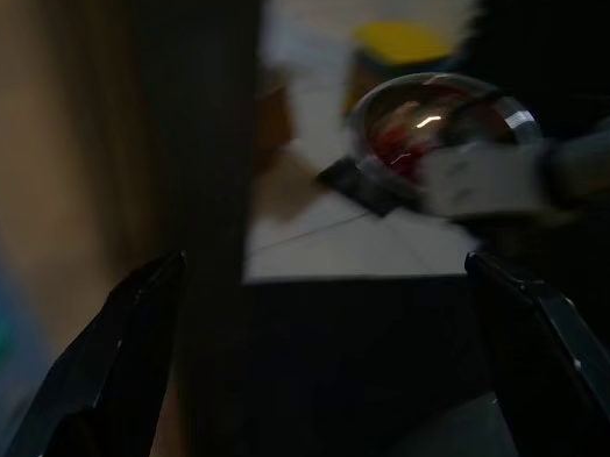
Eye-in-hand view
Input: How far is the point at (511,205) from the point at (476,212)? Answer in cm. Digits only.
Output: 2.4
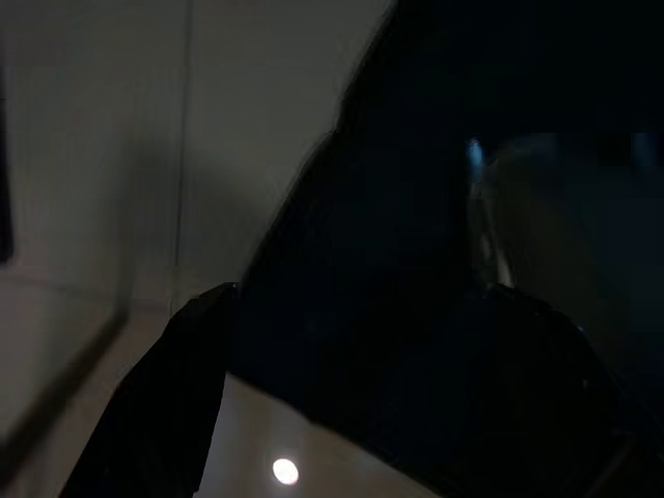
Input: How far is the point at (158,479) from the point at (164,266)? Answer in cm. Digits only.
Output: 70.1
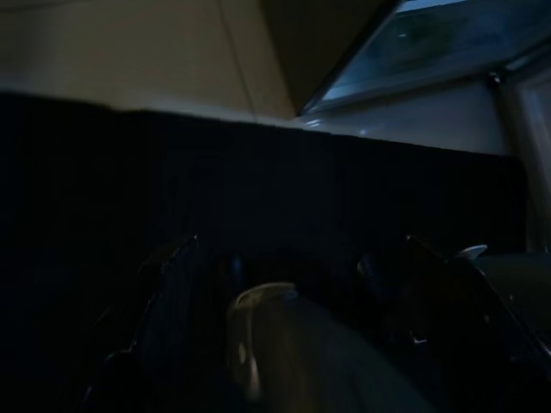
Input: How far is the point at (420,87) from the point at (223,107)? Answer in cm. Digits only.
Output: 46.6
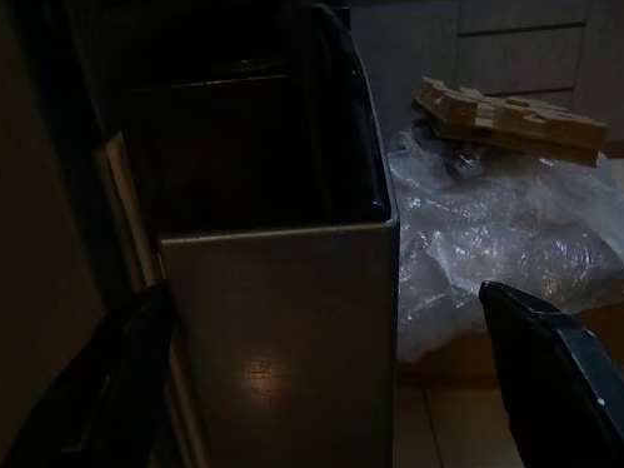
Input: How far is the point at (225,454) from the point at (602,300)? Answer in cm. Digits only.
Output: 95.8
